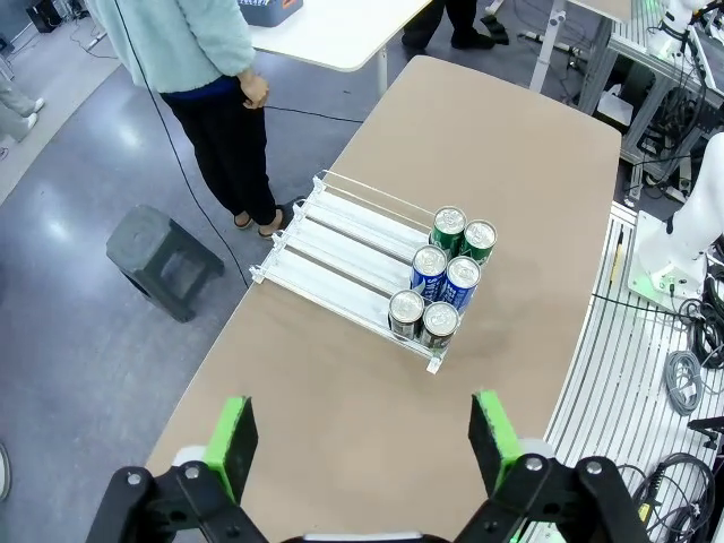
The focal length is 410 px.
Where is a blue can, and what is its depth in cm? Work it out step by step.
Position in the image: (431, 260)
Edges: (412, 271), (443, 275)
Apparent size = √((443 - 412)² + (275 - 271)²) = 31 px
Physical size ≈ 4.7 cm
Distance = focal length × physical size / apparent size = 410 × 4.7 / 31 = 62.2 cm
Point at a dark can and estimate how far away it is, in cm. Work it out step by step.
Position in the image: (405, 304)
Edges: (389, 312), (421, 315)
Apparent size = √((421 - 389)² + (315 - 312)²) = 32 px
Physical size ≈ 4.6 cm
Distance = focal length × physical size / apparent size = 410 × 4.6 / 32 = 58.9 cm
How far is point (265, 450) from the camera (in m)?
0.63
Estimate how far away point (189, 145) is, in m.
2.10
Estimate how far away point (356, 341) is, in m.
0.70
